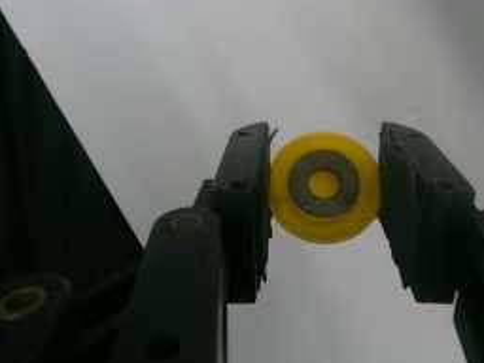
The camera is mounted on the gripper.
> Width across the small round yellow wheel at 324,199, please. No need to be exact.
Looks like 1 inch.
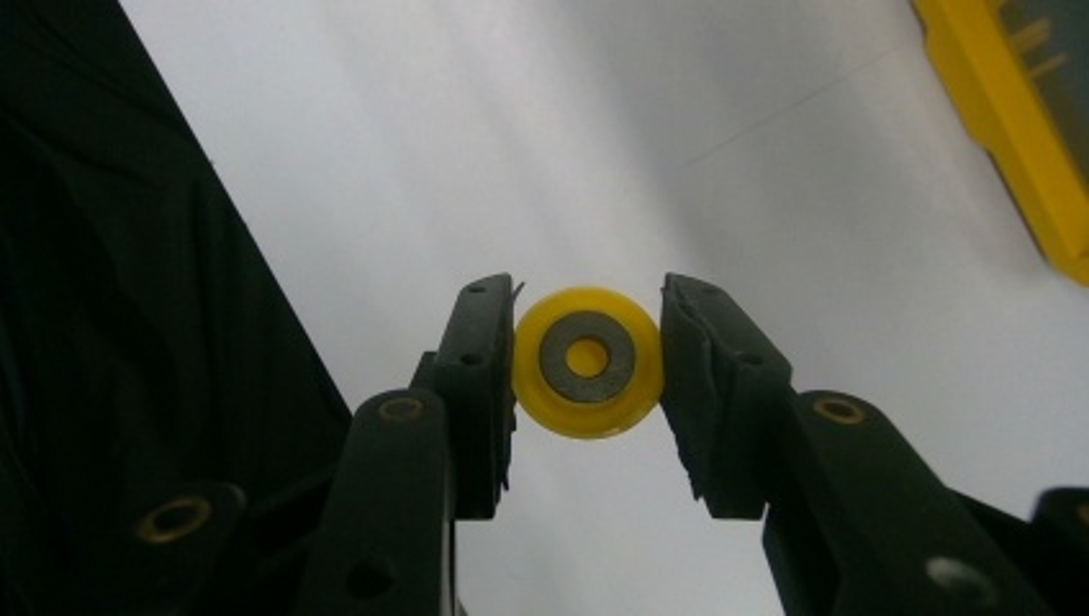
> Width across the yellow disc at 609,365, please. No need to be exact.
Looks like 1 inch.
